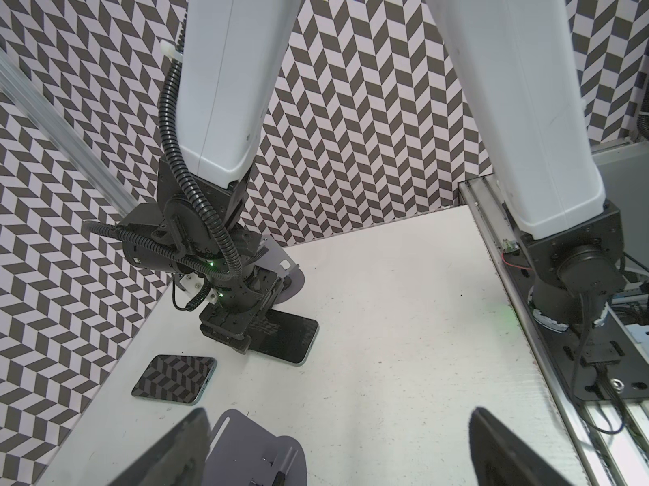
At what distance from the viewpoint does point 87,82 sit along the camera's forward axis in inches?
20.33

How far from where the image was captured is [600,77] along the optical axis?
43.1 cm

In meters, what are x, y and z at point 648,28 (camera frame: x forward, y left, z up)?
(0.394, -0.456, 0.286)

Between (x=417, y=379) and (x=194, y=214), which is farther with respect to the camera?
(x=417, y=379)

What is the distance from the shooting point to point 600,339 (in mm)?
264

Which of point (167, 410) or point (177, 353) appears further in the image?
point (177, 353)

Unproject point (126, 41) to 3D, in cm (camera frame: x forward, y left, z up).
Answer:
(47.8, 32.0, 30.2)

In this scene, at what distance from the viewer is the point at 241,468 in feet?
0.768

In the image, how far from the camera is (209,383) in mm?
416

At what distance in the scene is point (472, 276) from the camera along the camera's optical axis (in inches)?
15.23

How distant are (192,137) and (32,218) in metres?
0.498

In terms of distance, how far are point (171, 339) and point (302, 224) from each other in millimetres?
358

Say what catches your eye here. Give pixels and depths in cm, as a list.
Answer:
- phone (287,338): 41.6 cm

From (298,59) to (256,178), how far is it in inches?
8.97

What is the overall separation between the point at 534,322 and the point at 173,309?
648 mm

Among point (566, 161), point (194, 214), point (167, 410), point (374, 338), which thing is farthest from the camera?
point (167, 410)

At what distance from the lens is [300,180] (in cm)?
59.8

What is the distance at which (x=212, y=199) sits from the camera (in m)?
0.235
